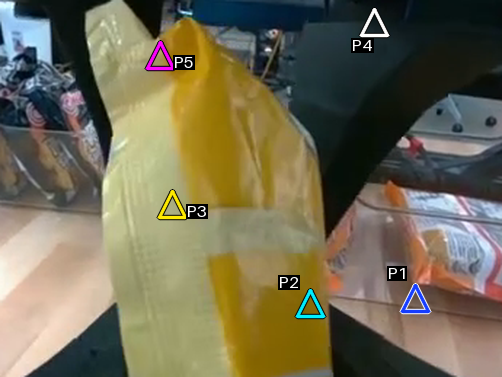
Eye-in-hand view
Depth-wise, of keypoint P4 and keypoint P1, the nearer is keypoint P4.
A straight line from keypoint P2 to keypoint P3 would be 2.4 cm long.
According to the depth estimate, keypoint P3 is 6.6 cm from the camera.
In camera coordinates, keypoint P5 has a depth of 7.4 cm.
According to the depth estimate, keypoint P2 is 6.9 cm from the camera.
